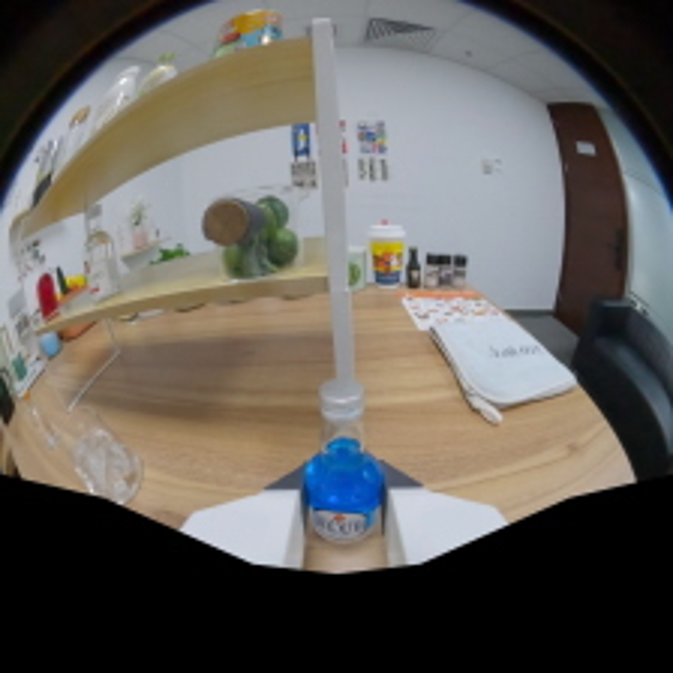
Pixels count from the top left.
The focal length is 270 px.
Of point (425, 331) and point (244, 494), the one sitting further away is point (425, 331).
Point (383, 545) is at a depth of 14 centimetres.
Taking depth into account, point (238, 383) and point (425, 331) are 30 centimetres apart.
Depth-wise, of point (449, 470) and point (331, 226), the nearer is point (331, 226).
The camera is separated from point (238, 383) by 32 centimetres.
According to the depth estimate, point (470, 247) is 187 centimetres from the camera.
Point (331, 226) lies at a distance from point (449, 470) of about 21 centimetres.
